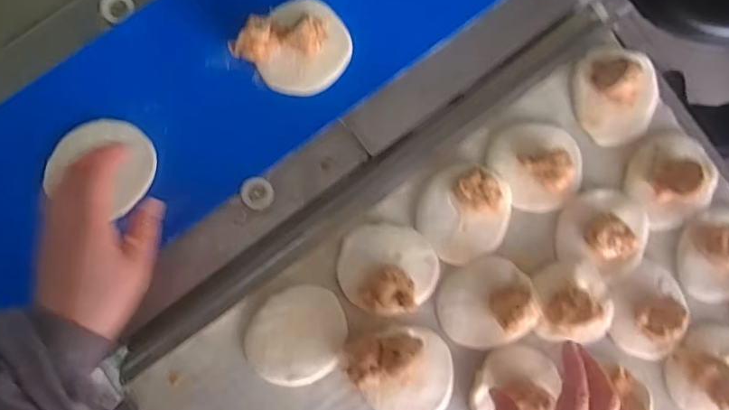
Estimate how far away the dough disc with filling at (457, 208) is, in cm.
50.7
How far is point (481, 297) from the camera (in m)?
0.487
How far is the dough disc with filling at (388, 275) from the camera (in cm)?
49.6
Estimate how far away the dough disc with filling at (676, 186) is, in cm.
52.3
